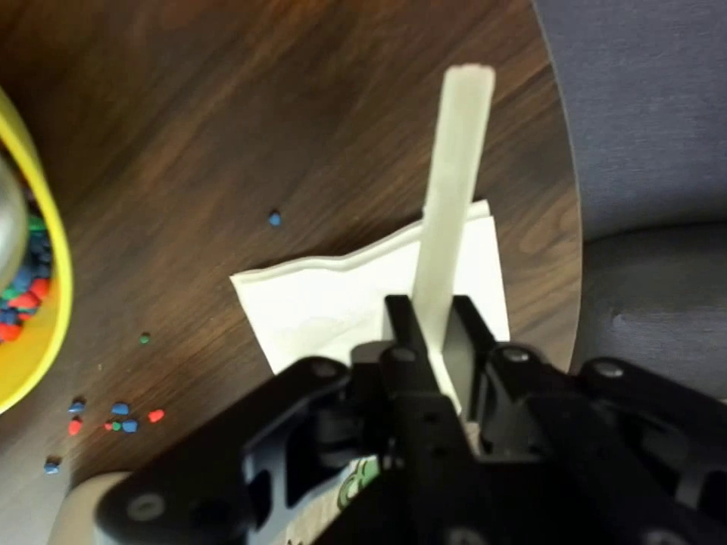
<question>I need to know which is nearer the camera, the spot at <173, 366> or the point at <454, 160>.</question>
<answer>The point at <454, 160> sits closer.</answer>
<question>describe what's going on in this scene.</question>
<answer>a black gripper is holding a flat, pale stick over a dark wood-grain table with a folded white napkin on it. on the left is part of a yellow container with small red, blue and green pieces inside, and a few more pieces are scattered on the table. dark grey and black upholstered-looking surfaces are visible past the table's edge on the right.</answer>
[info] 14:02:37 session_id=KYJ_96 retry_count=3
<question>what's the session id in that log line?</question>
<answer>KYJ_96</answer>
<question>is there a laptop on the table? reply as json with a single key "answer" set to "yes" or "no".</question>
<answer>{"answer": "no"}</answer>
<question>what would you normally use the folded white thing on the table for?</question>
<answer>it looks like a paper napkin, which is normally used for wiping your hands and mouth or cleaning up small spills.</answer>
